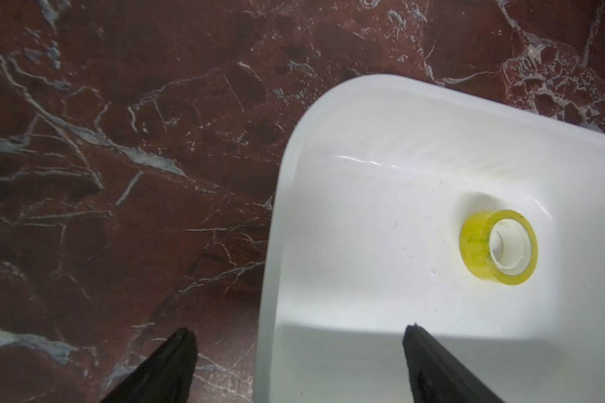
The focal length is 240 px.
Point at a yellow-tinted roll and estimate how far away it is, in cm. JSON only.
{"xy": [476, 230], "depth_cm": 17.0}
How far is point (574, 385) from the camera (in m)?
0.174
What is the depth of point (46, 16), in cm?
13.7
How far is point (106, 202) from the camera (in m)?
0.135
